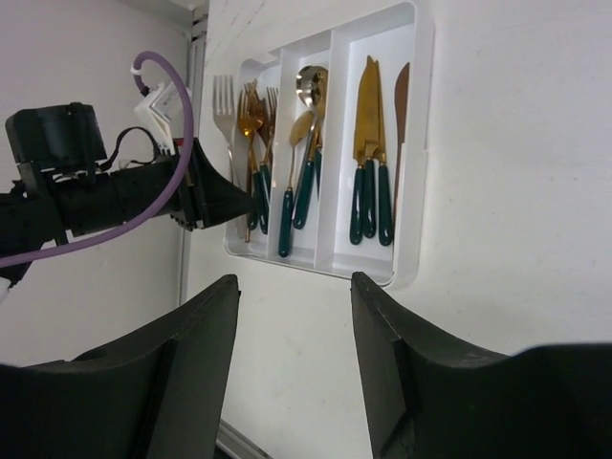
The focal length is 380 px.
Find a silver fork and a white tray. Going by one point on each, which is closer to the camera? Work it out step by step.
Silver fork: pixel (226, 126), depth ≈ 54.1 cm
White tray: pixel (394, 33), depth ≈ 38.7 cm
Depths: 38.7 < 54.1
Closer to the camera: white tray
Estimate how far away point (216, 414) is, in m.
0.110
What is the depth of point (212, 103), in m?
0.580
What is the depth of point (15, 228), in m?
0.301
